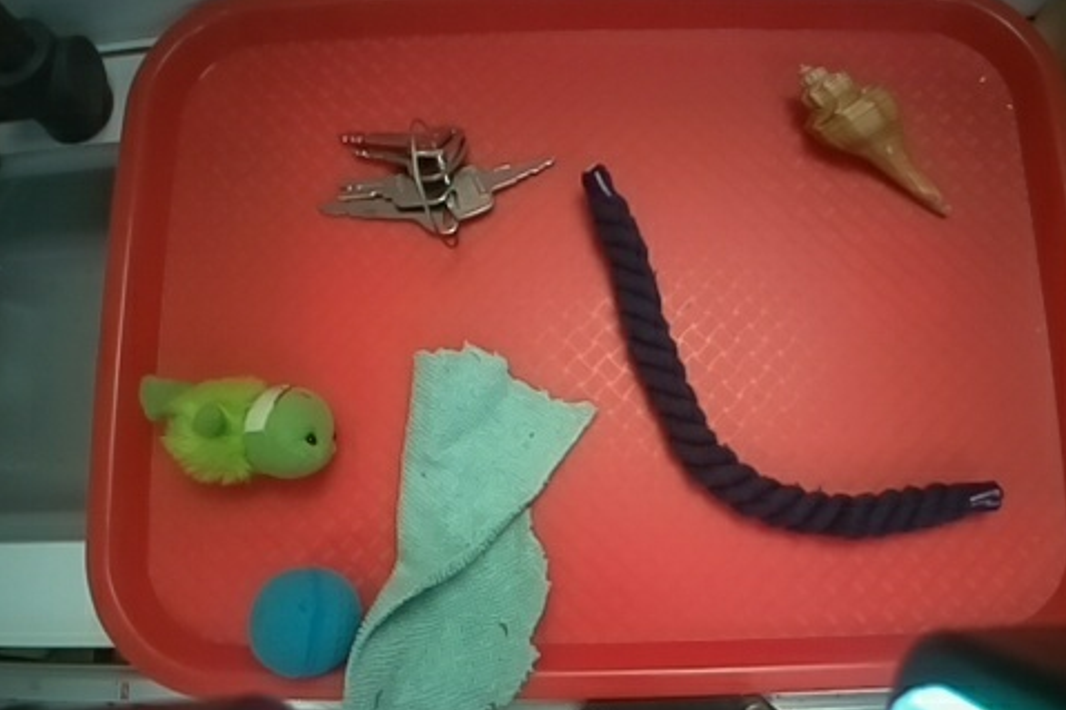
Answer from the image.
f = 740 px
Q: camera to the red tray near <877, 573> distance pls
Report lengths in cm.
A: 28.4 cm
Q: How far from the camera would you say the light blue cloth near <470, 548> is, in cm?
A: 27.7 cm
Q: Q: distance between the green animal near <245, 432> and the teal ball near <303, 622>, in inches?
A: 2.8 in
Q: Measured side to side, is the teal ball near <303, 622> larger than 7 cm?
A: no
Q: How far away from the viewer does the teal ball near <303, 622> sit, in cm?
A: 25.6 cm
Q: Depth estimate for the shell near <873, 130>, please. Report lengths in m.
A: 0.287 m
